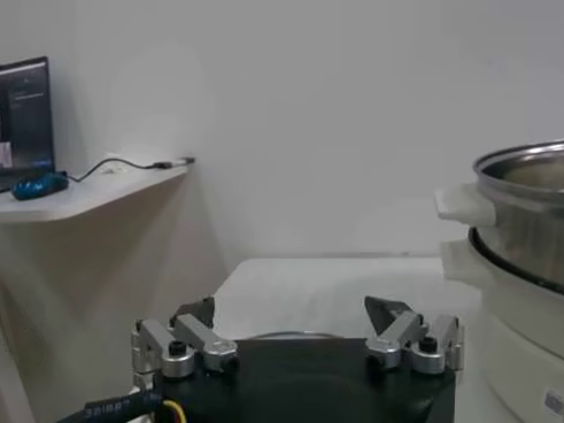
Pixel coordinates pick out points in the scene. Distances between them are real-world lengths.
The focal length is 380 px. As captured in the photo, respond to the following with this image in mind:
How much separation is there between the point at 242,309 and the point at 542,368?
398 mm

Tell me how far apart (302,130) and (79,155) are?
52.6 centimetres

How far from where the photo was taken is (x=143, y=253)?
0.879 meters

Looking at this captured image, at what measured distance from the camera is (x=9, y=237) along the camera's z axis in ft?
3.232

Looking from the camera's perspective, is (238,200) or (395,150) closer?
(395,150)

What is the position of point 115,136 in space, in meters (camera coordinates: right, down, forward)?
(-0.366, -0.165, 0.816)

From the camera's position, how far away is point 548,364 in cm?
29.0

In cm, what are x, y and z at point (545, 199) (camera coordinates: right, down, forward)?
(18.1, -0.8, 26.3)

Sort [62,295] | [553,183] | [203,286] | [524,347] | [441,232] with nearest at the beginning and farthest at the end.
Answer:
1. [524,347]
2. [553,183]
3. [441,232]
4. [203,286]
5. [62,295]

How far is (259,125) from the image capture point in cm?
72.5

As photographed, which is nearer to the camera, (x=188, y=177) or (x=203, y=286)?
(x=188, y=177)

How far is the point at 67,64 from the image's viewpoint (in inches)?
31.59

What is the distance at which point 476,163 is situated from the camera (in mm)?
380

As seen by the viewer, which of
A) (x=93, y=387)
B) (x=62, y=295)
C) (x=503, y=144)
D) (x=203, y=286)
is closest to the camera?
(x=503, y=144)

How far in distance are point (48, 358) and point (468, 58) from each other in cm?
128.2

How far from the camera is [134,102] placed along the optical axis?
78.2 centimetres

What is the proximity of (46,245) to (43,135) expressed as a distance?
309 millimetres

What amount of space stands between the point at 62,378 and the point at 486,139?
1.251m

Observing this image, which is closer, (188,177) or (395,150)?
(395,150)

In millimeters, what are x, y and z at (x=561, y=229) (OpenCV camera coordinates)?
(188, 12, 257)

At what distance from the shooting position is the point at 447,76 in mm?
616

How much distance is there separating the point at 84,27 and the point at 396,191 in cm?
71.3

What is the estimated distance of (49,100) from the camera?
800 mm
